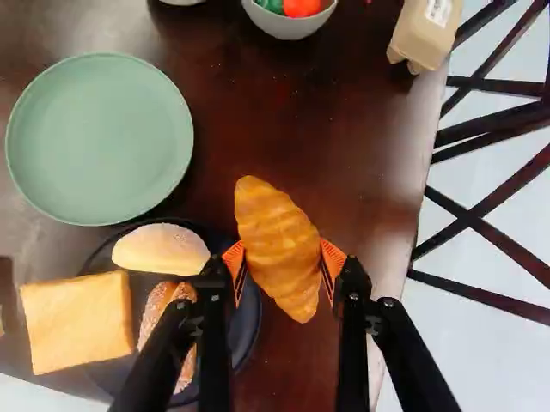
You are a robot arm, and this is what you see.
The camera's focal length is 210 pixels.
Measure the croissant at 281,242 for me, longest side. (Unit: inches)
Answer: close to 5.2 in
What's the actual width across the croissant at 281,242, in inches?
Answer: 2.4 in wide.
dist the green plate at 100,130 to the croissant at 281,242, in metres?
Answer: It's about 0.351 m.
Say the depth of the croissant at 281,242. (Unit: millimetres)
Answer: I'd estimate 158 mm.
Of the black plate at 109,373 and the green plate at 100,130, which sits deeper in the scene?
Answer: The green plate sits farther back.
